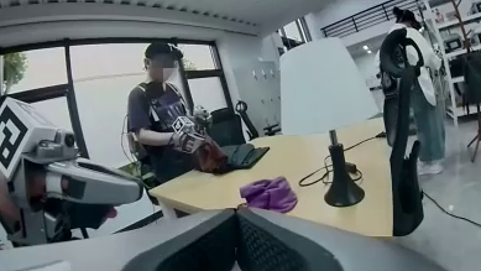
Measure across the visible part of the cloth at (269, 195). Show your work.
True size ≈ 14.1 cm
Edges: (241, 195), (296, 195)
Apparent size = 296 − 241 = 55 px
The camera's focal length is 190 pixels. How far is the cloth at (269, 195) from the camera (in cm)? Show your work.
Depth = focal length × true size / apparent size = 190 × 14.1 / 55 = 48.7 cm
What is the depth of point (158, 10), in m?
2.525
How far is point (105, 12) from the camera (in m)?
1.963
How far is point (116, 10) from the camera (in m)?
2.075
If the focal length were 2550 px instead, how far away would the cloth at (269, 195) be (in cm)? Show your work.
Depth = focal length × true size / apparent size = 2550 × 14.1 / 55 = 653.7 cm
